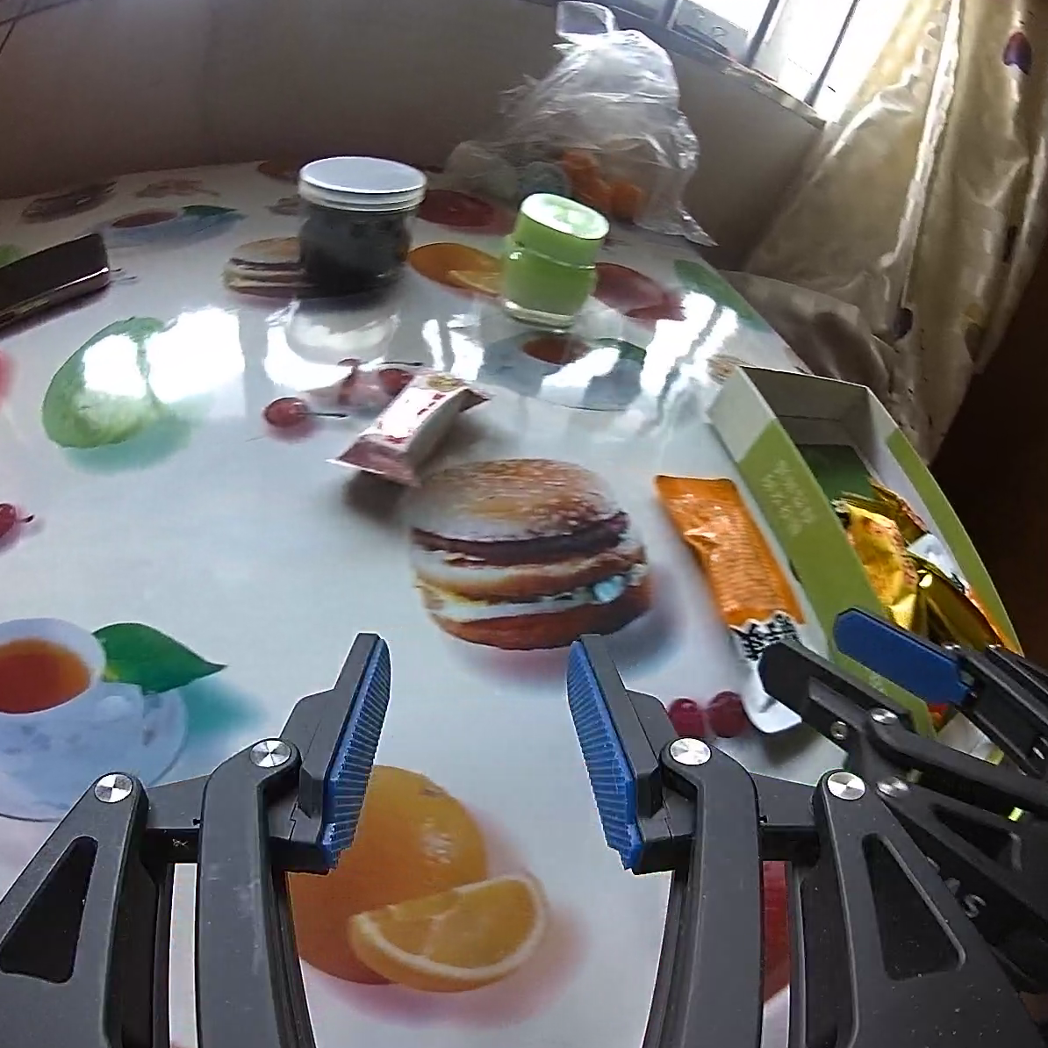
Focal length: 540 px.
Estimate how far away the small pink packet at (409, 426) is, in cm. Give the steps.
Physical size ≈ 2.4 cm
Edges: (388, 406), (433, 449)
Size in pixels = sqrt((433 - 388)^2 + (449 - 406)^2) = 62 px
Distance = focal length * physical size / size in pixels = 540 * 2.4 / 62 = 20.9 cm
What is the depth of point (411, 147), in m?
0.442
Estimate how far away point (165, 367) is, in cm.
21.1
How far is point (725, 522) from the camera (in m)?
0.222
